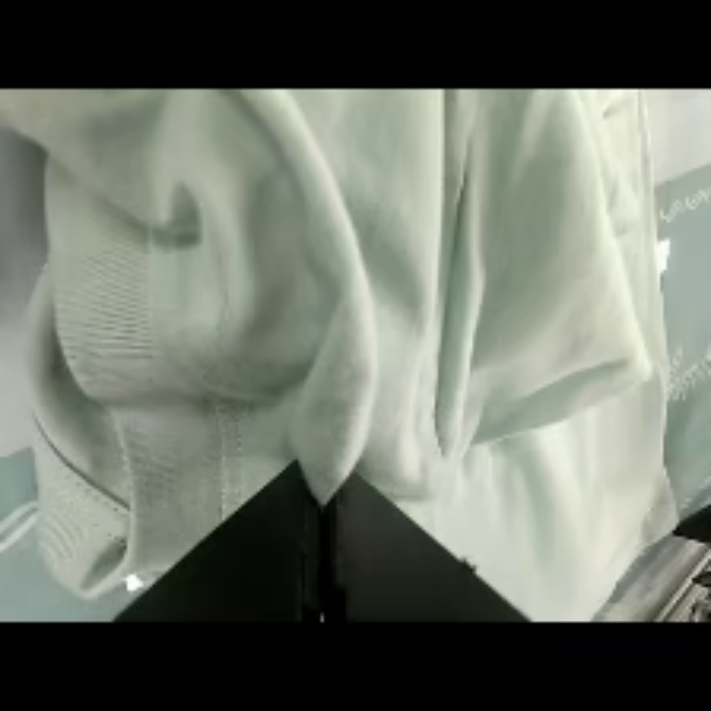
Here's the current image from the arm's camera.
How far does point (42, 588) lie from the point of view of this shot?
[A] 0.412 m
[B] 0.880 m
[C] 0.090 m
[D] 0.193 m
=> [D]
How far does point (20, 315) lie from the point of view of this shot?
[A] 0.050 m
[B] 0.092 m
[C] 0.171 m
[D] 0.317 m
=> [C]
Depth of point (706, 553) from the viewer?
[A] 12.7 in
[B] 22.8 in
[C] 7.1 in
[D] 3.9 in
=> [B]
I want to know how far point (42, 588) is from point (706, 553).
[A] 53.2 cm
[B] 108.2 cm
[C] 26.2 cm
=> [A]
